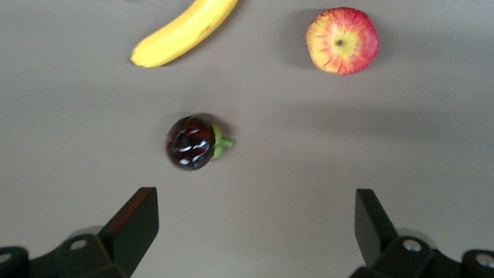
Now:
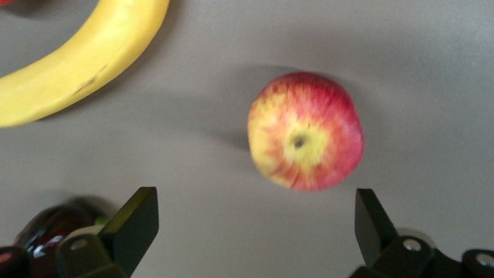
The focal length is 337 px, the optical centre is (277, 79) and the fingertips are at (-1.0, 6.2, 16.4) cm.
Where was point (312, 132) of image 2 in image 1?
[347, 35]
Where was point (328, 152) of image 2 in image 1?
[358, 46]
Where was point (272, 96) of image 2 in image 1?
[321, 18]
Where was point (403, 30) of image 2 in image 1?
out of view
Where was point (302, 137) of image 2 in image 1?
[341, 39]
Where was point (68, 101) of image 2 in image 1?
[193, 43]
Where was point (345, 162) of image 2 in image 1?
[368, 50]
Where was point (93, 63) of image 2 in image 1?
[208, 15]
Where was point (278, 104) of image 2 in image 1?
[325, 21]
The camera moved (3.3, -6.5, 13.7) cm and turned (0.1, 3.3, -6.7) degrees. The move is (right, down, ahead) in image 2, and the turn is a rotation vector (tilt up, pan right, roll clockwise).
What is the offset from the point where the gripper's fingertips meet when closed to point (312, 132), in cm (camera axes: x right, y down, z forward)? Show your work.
Match in image 1: (347, 35)
Lens distortion: small
With the camera's turn undone = (347, 35) rotated by (-0.1, -3.3, 6.7) degrees = (332, 43)
Parallax in y = 43 - 132 = -89 px
Pixels from centre = 43 - 79 = -36 px
Depth = (focal length × move down - pixels from centre × move ahead) / parallax = (337 × (-6.5) - (-36) × 13.7) / (-89) = (-2190.5 - (-493.2)) / (-89) = -1697.3 / (-89) = 19.1 cm
Right of the camera = (x - centre x) × depth / focal length = (312 - 277) × 19.1 / 337 = 2.0 cm
Down from the camera = (y - centre y) × depth / focal length = (132 - 79) × 19.1 / 337 = 3.0 cm
Offset = (right, down, depth) - fingertips = (2.0, 3.0, 19.1) - (-1.0, 6.2, 16.4) = (3.0, -3.2, 2.7) cm
Between the fingers? no
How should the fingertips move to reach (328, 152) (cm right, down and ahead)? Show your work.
Match in image 1: (358, 46)
Lens distortion: small
With the camera's turn undone = (358, 46) rotated by (-0.1, -3.3, 6.7) degrees = (341, 55)
Parallax in y = 55 - 152 = -97 px
Pixels from centre = 55 - 79 = -24 px
Depth = (focal length × move down - pixels from centre × move ahead) / parallax = (337 × (-6.5) - (-24) × 13.7) / (-97) = (-2190.5 - (-328.8)) / (-97) = -1861.7 / (-97) = 19.2 cm
Right of the camera = (x - centre x) × depth / focal length = (328 - 277) × 19.2 / 337 = 2.9 cm
Down from the camera = (y - centre y) × depth / focal length = (152 - 79) × 19.2 / 337 = 4.2 cm
Offset = (right, down, depth) - fingertips = (2.9, 4.2, 19.2) - (-1.0, 6.2, 16.4) = (3.9, -2.0, 2.8) cm
Between the fingers? no
